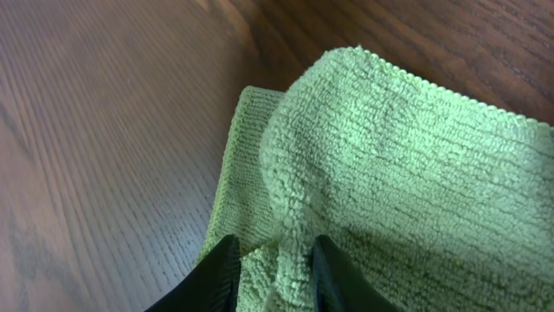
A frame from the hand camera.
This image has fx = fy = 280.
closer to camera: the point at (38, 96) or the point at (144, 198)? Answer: the point at (144, 198)
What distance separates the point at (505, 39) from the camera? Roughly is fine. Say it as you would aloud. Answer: thirteen centimetres
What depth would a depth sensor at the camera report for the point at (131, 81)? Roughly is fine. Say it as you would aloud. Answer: twenty-one centimetres
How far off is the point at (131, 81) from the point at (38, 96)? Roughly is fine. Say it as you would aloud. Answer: ten centimetres
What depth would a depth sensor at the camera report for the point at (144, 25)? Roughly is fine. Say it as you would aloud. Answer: twenty-two centimetres
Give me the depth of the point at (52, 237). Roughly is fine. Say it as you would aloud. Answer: twenty centimetres
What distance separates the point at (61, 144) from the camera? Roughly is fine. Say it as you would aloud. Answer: twenty-two centimetres
